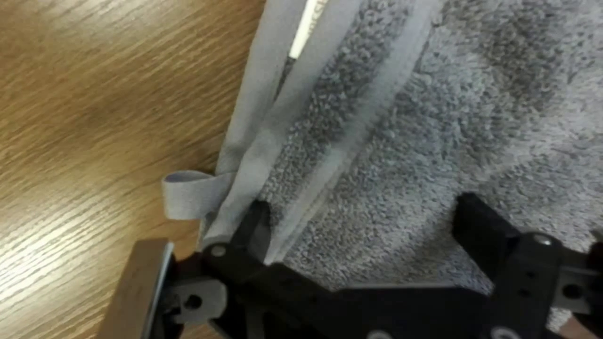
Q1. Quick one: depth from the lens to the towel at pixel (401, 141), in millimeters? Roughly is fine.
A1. The towel at pixel (401, 141) sits about 145 millimeters away.

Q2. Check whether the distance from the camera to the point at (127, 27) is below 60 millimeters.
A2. No.

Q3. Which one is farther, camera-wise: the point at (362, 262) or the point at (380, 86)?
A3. The farther one is the point at (362, 262).

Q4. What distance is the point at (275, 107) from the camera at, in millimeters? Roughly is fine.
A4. Somewhere near 138 millimeters.

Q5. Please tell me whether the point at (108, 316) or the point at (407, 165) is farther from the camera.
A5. the point at (407, 165)

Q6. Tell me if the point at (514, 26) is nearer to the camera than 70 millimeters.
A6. No.

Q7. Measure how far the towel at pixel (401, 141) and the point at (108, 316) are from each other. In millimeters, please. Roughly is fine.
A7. Around 117 millimeters.

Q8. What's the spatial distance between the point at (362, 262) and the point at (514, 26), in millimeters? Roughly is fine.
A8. It comes to 116 millimeters.

